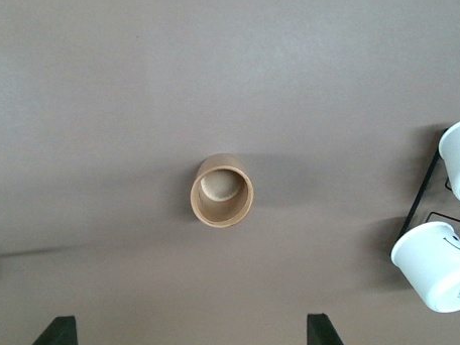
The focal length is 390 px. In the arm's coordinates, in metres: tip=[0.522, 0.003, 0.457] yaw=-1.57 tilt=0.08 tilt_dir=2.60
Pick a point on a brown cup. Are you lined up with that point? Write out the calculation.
Brown cup: at (222, 188)
Spot straight below the gripper: (221, 161)
Error right in the picture: about 0.001 m
Error up in the picture: about -0.040 m
Picture right, in the arm's axes = (cos(yaw), sin(yaw)) = (cos(-1.57), sin(-1.57)) = (0.001, -1.000)
Picture up, in the arm's axes = (-sin(yaw), cos(yaw)) = (1.000, 0.001)
Move = error right * picture right + error up * picture up = 0.001 * (0.001, -1.000) + (-0.040) * (1.000, 0.001) = (-0.040, -0.001) m
Target = tip + move = (0.522, 0.003) + (-0.040, -0.001) = (0.482, 0.002) m
Distance to move = sqrt((-0.040)^2 + (-0.001)^2) = 0.040 m
Lined up (within 0.02 m)? 0.040 >= 0.02, so no
